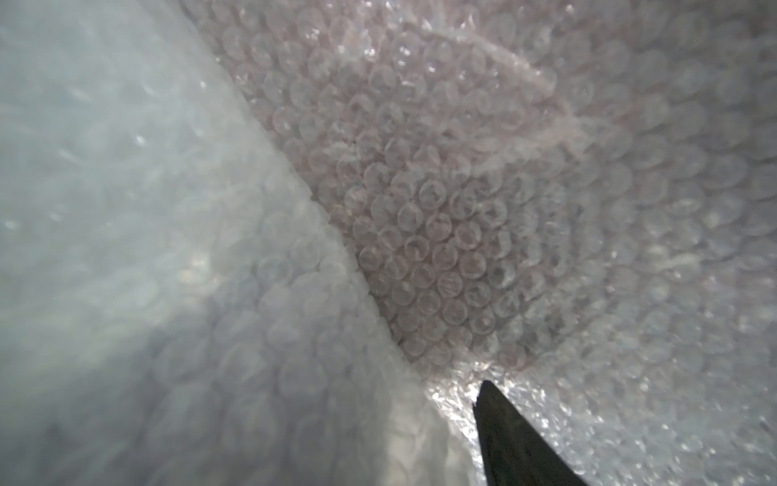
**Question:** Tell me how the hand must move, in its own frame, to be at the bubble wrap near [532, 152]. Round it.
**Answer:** The move is 5 cm to the right, 7 cm up and 3 cm forward.

